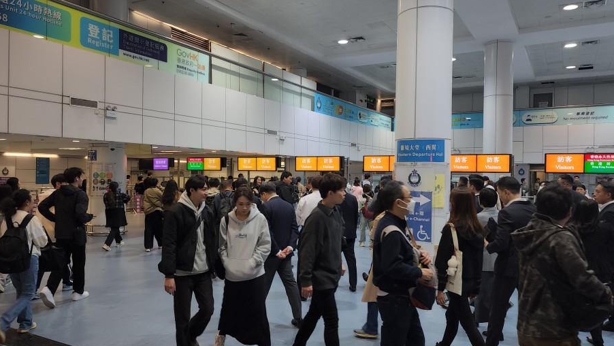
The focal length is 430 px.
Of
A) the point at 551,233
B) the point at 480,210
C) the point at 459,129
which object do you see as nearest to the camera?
the point at 551,233

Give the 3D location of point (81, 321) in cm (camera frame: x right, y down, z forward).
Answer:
(-267, 175, 501)

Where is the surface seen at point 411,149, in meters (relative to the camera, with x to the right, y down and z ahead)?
(1.71, -0.38, 7.09)

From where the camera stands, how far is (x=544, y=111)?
71.7 ft

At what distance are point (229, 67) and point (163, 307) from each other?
9.93m

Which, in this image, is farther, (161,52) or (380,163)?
(380,163)

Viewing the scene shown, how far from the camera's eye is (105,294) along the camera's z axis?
6.12m

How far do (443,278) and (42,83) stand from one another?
889 centimetres

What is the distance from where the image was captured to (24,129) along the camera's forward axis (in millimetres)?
8519

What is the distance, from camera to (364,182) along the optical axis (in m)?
14.0

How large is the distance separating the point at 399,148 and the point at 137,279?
4.88 meters

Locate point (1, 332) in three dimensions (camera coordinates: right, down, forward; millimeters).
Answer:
(-3015, 1566, 4154)

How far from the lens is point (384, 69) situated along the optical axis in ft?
64.7

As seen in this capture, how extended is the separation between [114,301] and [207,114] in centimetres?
808

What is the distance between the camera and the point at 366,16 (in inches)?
518

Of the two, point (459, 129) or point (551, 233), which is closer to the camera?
point (551, 233)

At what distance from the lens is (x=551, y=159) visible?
13.1 metres

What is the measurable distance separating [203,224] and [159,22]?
1167cm

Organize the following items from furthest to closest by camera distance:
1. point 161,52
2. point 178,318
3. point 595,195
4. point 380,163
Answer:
point 380,163, point 161,52, point 595,195, point 178,318

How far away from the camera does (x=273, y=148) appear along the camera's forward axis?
1600cm

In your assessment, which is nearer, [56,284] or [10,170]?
[56,284]

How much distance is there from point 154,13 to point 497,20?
10225 mm

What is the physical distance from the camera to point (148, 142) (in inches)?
443
